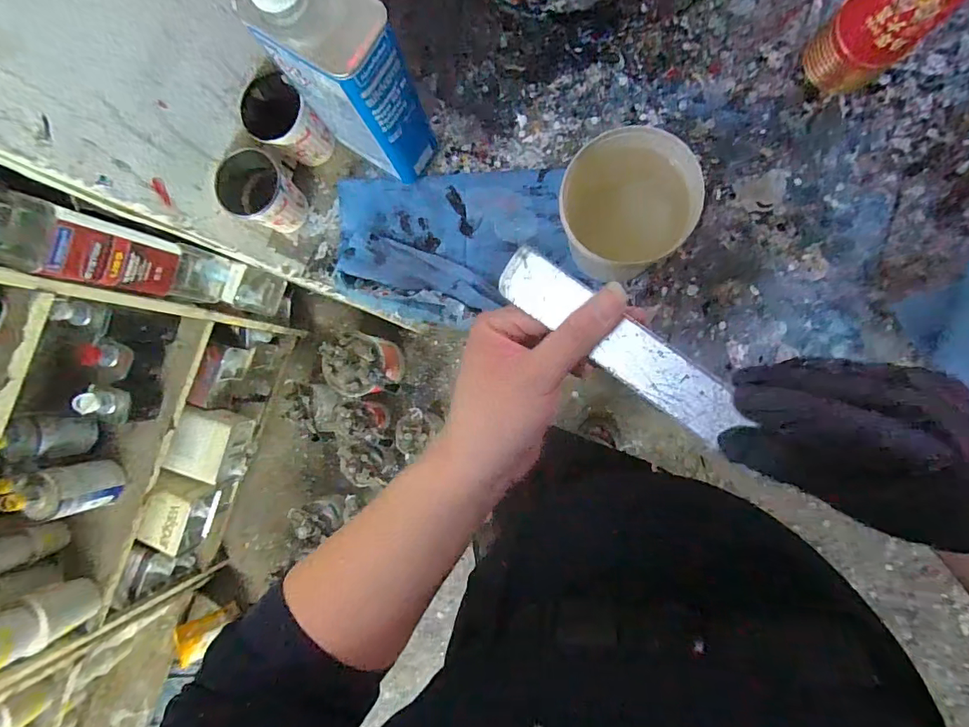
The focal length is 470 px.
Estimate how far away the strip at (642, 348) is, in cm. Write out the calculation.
Opposite edges: (512, 255), (754, 428)
True span ≈ 16.8 cm
Span in pixels = √((754 − 512)² + (428 − 255)²) = 297 px
Depth = focal length × true span / span in pixels = 470 × 16.8 / 297 = 26.6 cm
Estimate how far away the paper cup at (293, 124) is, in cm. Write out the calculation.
Opposite edges: (249, 83), (323, 164)
True span ≈ 12.2 cm
Span in pixels = √((323 − 249)² + (164 − 83)²) = 110 px
Depth = focal length × true span / span in pixels = 470 × 12.2 / 110 = 52.1 cm
